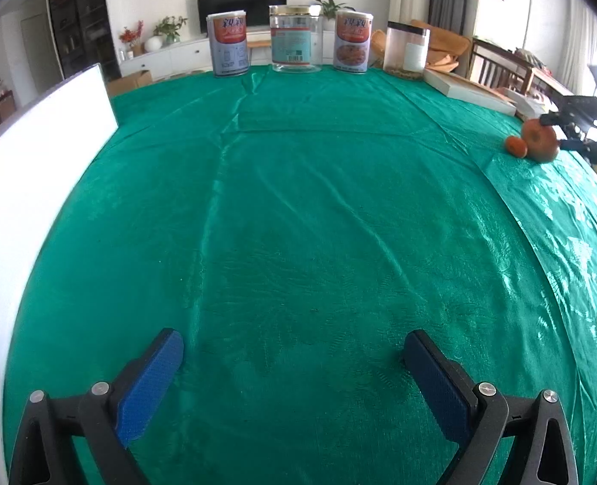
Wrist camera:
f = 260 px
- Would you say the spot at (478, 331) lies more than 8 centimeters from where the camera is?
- yes
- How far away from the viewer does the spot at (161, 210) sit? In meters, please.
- 0.163 meters
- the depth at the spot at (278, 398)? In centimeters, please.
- 9.4 centimeters
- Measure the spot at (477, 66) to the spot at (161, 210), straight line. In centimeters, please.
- 258.6 centimeters
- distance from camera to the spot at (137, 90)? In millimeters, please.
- 386 millimeters
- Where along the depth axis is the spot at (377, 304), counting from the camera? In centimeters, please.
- 12.2 centimeters
